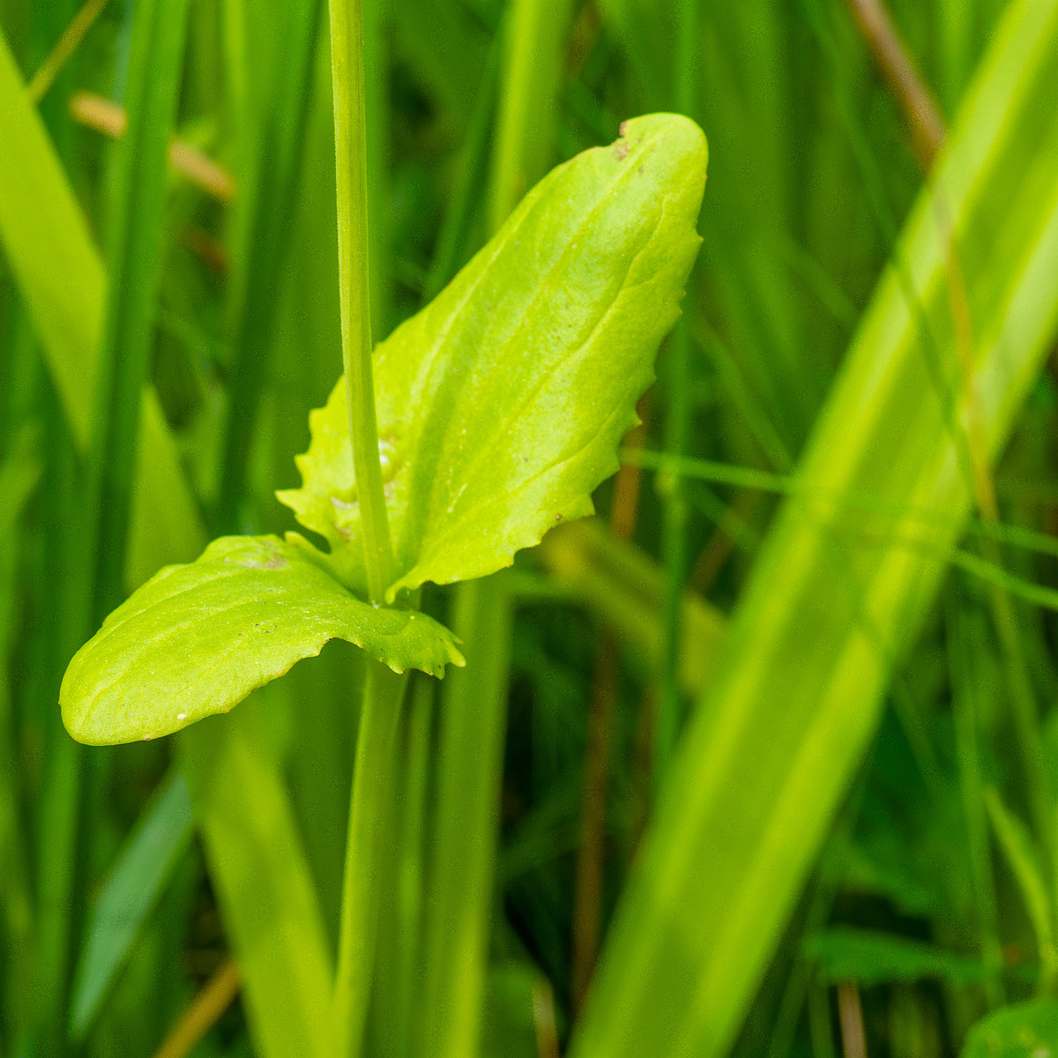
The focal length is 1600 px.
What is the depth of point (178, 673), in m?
0.103
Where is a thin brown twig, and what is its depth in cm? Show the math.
Location: (178, 149)
Endpoints: (70, 99), (233, 189)
Span in pixels = sqrt((233 - 70)^2 + (189 - 99)^2) = 186 px
Actual span: about 2.1 cm
Distance from the camera = focal length * actual span / span in pixels = 1600 * 2.1 / 186 = 18.1 cm
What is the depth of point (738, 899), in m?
0.155
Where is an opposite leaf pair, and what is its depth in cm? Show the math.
Location: (441, 448)
Endpoints: (97, 744), (705, 157)
Span in pixels = sqrt((705 - 97)^2 + (744 - 157)^2) = 845 px
Actual span: about 6.0 cm
Distance from the camera = focal length * actual span / span in pixels = 1600 * 6.0 / 845 = 11.4 cm
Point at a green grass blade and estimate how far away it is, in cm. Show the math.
Location: (131, 896)
Endpoints: (72, 1033), (182, 776)
Span in pixels = sqrt((182 - 72)^2 + (1033 - 776)^2) = 280 px
Actual span: about 2.9 cm
Distance from the camera = focal length * actual span / span in pixels = 1600 * 2.9 / 280 = 16.6 cm
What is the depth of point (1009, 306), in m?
0.163
